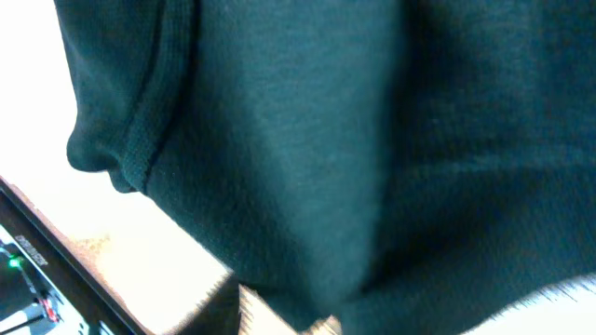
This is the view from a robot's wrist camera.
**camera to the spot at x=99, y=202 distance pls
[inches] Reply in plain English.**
Relative to the camera, the spot at x=99, y=202 sits at a depth of 9.1 inches.

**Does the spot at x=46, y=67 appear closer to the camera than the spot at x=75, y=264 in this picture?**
yes

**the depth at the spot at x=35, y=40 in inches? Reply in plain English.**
Relative to the camera, the spot at x=35, y=40 sits at a depth of 7.7 inches.

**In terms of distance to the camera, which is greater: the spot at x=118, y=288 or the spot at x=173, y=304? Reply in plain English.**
Comparing how far the spot at x=118, y=288 and the spot at x=173, y=304 are from the camera, the farther is the spot at x=118, y=288.

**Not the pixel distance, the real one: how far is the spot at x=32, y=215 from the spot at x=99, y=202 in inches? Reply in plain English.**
The estimated distance from the spot at x=99, y=202 to the spot at x=32, y=215 is 6.1 inches.

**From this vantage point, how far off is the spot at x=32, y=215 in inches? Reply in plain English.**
The spot at x=32, y=215 appears at a camera distance of 12.4 inches.

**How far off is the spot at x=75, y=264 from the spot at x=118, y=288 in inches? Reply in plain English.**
The vector from the spot at x=118, y=288 to the spot at x=75, y=264 has a length of 2.6 inches.

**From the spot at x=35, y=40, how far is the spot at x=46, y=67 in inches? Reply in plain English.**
Measured point to point, the spot at x=35, y=40 and the spot at x=46, y=67 are 0.7 inches apart.

